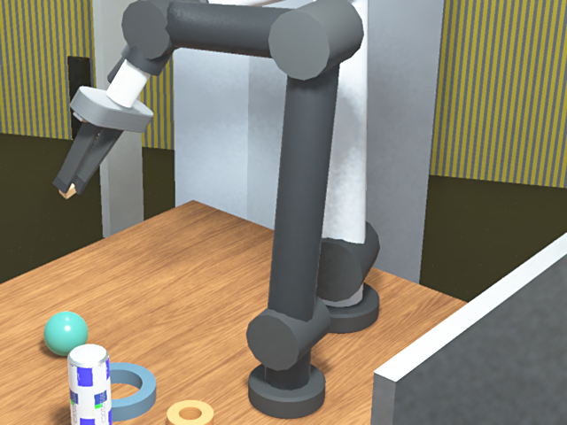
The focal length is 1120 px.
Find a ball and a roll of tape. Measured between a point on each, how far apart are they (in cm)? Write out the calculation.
Ball: at (65, 333), depth ≈ 165.6 cm
Roll of tape: at (190, 412), depth ≈ 155.3 cm
Offset across the image ≈ 21.8 cm
Depth offset = 165.6 - 155.3 = 10.3 cm
Straight-line distance = √(offset across the image² + depth offset²) = √(21.8² + 10.3²) = 24.1 cm
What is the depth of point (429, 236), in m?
4.077
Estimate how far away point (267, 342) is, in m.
1.528
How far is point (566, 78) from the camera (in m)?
4.344
